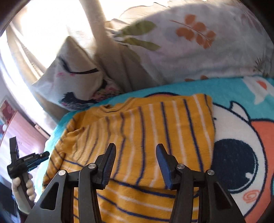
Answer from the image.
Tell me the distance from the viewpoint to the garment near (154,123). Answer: The camera is 18.7 cm from the garment near (154,123).
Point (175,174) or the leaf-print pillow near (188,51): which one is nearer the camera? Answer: Point (175,174), it seems.
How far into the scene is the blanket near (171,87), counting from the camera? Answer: Close to 27.2 cm.
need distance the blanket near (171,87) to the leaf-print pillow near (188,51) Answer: Just about 11.4 cm.
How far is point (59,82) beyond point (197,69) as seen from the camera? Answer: Something like 5.1 cm.
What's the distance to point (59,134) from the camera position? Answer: 42.1 cm, roughly.
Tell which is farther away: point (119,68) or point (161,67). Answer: Point (119,68) is further.
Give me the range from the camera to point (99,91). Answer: About 35.7 cm.
